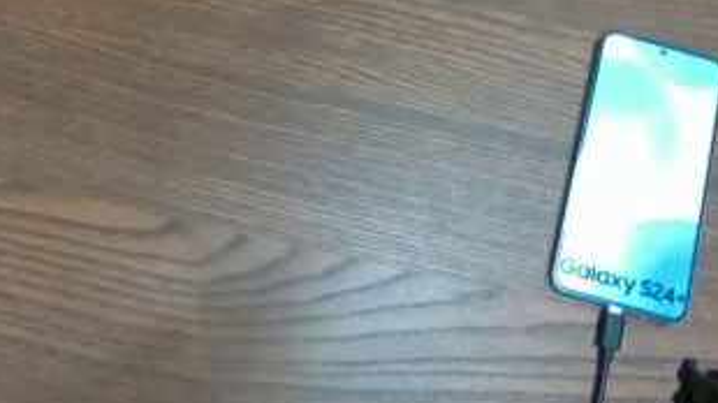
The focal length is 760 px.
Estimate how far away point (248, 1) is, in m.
0.454
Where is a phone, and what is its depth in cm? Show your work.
Pixel: (649, 128)
Edge pixels: (617, 303), (668, 47)
Size in the image = √((668 - 617)² + (303 - 47)²) = 261 px
Physical size ≈ 15.5 cm
Distance = focal length × physical size / size in the image = 760 × 15.5 / 261 = 45.1 cm
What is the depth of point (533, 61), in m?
0.449
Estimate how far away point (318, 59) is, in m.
0.445
